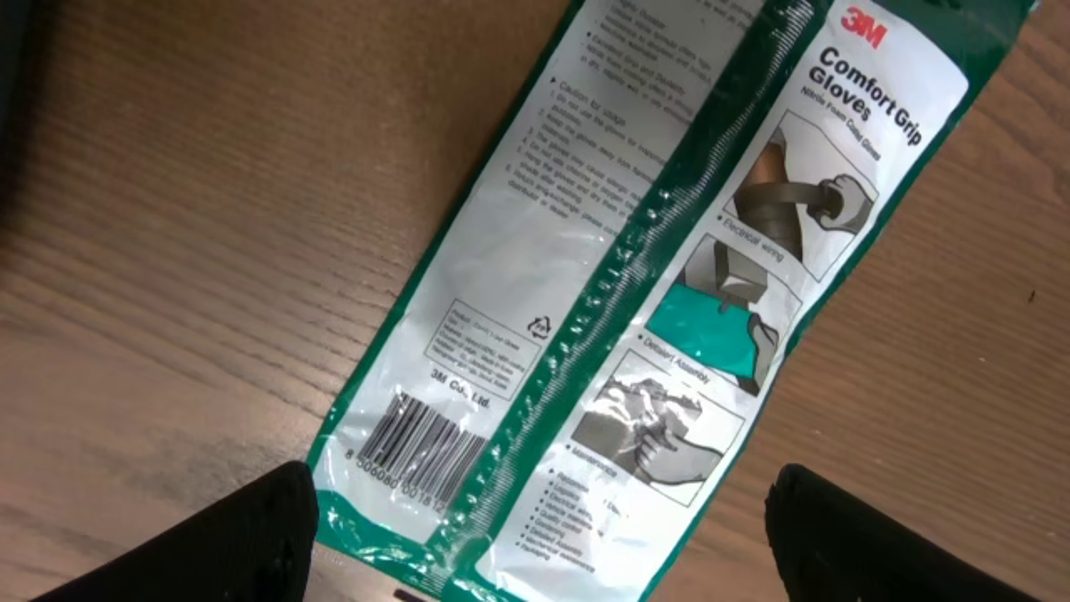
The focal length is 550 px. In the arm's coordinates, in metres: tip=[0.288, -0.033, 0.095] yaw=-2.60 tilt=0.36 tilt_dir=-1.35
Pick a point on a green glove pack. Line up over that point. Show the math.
Green glove pack: at (726, 127)
Where the gripper would land: (504, 367)
Offset right in the image: about 0.072 m
Offset up in the image: about 0.081 m
Image right, in the arm's axes = (cos(yaw), sin(yaw)) = (cos(-2.60), sin(-2.60)) = (-0.857, -0.516)
Image up, in the arm's axes = (-sin(yaw), cos(yaw)) = (0.516, -0.857)
Move = offset right * image right + offset up * image up = 0.072 * (-0.857, -0.516) + 0.081 * (0.516, -0.857) = (-0.020, -0.107) m
Target = tip + move = (0.288, -0.033) + (-0.020, -0.107) = (0.268, -0.140) m
Distance to move = sqrt((-0.020)^2 + (-0.107)^2) = 0.109 m
Lined up already (within 0.02 m)? 0.109 >= 0.02, so no
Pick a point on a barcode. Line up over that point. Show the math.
Barcode: at (418, 454)
Where the gripper would land: (504, 367)
Offset right in the image: about -0.031 m
Offset up in the image: about -0.032 m
Image right, in the arm's axes = (cos(yaw), sin(yaw)) = (cos(-2.60), sin(-2.60)) = (-0.857, -0.516)
Image up, in the arm's axes = (-sin(yaw), cos(yaw)) = (0.516, -0.857)
Move = offset right * image right + offset up * image up = -0.031 * (-0.857, -0.516) + (-0.032) * (0.516, -0.857) = (0.010, 0.043) m
Target = tip + move = (0.288, -0.033) + (0.010, 0.043) = (0.298, 0.010) m
Distance to move = sqrt(0.010^2 + 0.043^2) = 0.044 m
Lined up already (within 0.02 m)? 0.044 >= 0.02, so no
